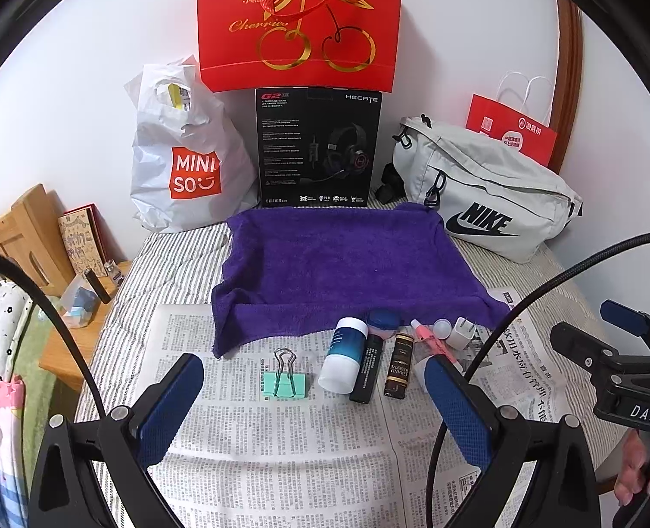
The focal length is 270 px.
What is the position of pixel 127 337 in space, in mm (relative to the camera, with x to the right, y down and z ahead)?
(-258, 93, 264)

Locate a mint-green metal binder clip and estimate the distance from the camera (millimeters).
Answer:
(285, 379), 235 millimeters

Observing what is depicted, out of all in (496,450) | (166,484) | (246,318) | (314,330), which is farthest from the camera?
(314,330)

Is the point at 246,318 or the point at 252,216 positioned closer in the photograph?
the point at 246,318

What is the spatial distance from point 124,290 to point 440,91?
0.71m

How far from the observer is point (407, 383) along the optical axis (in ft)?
0.81

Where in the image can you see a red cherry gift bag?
(300, 32)

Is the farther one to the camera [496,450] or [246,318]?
[246,318]

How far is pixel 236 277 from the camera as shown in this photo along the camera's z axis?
0.30 m

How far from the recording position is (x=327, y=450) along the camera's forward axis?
19.5 cm

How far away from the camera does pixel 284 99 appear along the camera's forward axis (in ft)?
1.19

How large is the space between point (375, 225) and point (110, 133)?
62.5cm

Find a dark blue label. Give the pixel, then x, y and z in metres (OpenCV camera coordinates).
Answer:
[348, 351], at (0.023, 0.084, 0.246)

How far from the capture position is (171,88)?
0.25 m

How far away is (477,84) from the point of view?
1.387 feet

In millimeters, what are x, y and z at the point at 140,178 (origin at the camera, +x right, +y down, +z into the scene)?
(-311, -153, 352)

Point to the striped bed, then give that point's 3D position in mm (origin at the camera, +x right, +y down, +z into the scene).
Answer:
[168, 261], at (-254, -7, 376)

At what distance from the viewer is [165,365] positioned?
24.5 centimetres

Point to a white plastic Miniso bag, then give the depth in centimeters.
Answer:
(185, 161), 34.3 centimeters

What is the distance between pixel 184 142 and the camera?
11.60 inches

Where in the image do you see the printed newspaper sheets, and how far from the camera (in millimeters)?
(276, 455), 189 millimeters

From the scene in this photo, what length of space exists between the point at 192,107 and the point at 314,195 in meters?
0.28

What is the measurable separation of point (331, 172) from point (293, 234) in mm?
141
